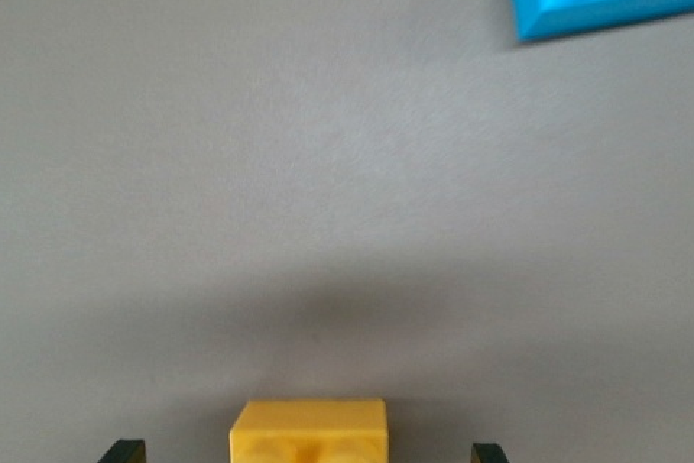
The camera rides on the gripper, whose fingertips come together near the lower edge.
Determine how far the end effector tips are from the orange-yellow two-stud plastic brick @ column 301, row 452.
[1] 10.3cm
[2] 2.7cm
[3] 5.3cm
3

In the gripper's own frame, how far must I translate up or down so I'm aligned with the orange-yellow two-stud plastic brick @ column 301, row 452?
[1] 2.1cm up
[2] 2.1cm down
2

